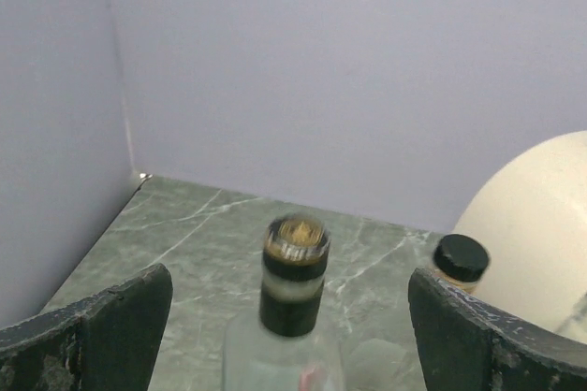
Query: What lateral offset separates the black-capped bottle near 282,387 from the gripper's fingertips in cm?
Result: Left 0.5 cm
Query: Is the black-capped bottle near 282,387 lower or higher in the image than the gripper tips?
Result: Lower
